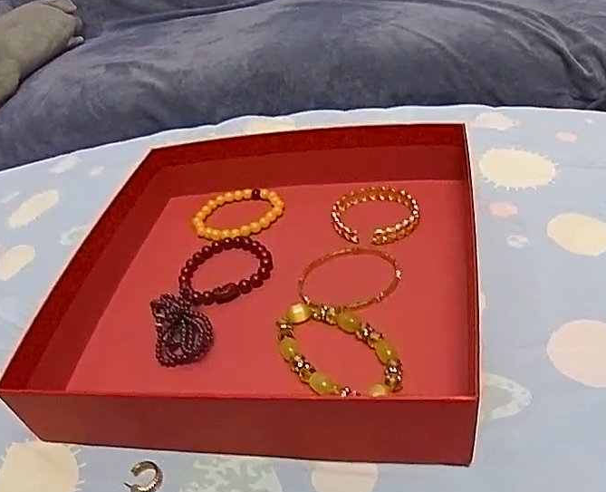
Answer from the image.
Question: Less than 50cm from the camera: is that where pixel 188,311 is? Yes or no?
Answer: Yes.

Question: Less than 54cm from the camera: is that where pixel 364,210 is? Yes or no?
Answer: Yes.

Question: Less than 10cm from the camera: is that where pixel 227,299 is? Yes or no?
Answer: No.

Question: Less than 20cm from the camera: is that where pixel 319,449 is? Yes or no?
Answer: No.

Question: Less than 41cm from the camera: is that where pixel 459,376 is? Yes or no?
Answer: Yes.

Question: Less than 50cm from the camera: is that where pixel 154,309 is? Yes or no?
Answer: Yes.

